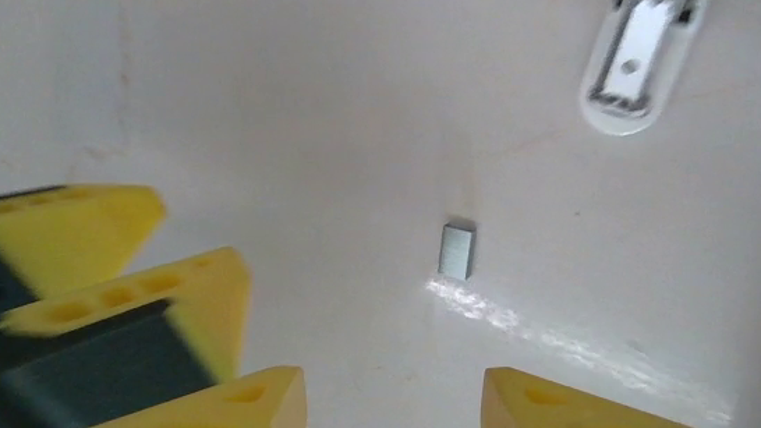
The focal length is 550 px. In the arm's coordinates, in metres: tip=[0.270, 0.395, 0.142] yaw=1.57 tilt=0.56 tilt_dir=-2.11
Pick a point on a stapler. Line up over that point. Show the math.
Stapler: at (640, 57)
Spot straight below the gripper: (557, 231)
Gap right in the picture ~ 0.025 m
Gap up in the picture ~ 0.061 m
Picture right, in the arm's axes = (cos(yaw), sin(yaw)) = (cos(1.57), sin(1.57)) = (0.001, 1.000)
Picture up, in the arm's axes = (-sin(yaw), cos(yaw)) = (-1.000, 0.001)
Move = gap right * picture right + gap up * picture up = 0.025 * (0.001, 1.000) + 0.061 * (-1.000, 0.001) = (-0.061, 0.025) m
New position = tip + move = (0.270, 0.395) + (-0.061, 0.025) = (0.209, 0.420) m
Distance to move = sqrt((-0.061)**2 + 0.025**2) = 0.066 m
Lined up already (within 0.02 m)? 0.066 >= 0.02, so no
